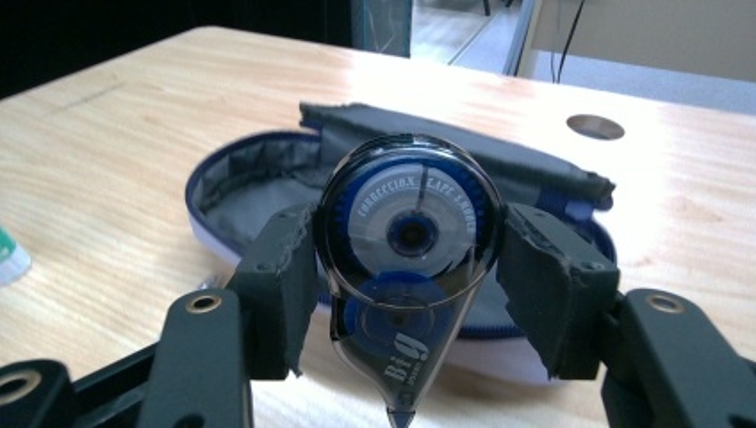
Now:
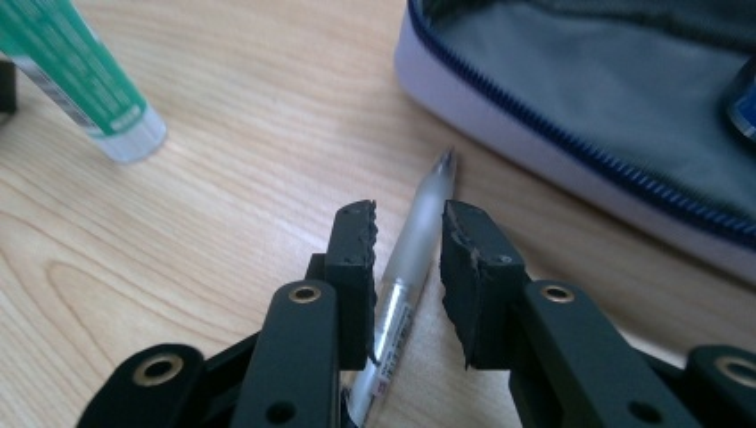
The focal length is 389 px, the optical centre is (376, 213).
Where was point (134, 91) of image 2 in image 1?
[7, 238]
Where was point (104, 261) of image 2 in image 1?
out of view
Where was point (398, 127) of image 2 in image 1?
[196, 259]
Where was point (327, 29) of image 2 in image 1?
[171, 191]
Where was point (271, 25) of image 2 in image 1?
[133, 187]
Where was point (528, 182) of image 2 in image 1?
hidden
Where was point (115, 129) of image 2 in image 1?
out of view
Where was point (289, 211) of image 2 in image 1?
[105, 317]
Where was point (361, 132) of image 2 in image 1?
[170, 263]
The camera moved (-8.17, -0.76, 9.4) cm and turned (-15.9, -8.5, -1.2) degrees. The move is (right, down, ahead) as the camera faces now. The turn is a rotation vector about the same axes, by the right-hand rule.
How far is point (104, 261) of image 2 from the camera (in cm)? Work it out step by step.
In image 1: out of view, so can't triangulate
Depth by eye ≈ 13.3 cm
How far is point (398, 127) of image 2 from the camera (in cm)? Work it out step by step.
In image 1: (196, 259)
Lens distortion: small
With the camera's turn undone = (196, 259) rotated by (15.9, 8.5, 1.2) degrees = (262, 148)
Disparity in x = 262 - 398 = -136 px
Pixels from centre = 262 - 376 = -114 px
Depth = (focal length × move right - pixels from centre × move ahead) / disparity = (389 × (-8.17) - (-114) × 9.4) / (-136) = (-3178.13 - (-1071.6)) / (-136) = -2106.53 / (-136) = 15.5 cm
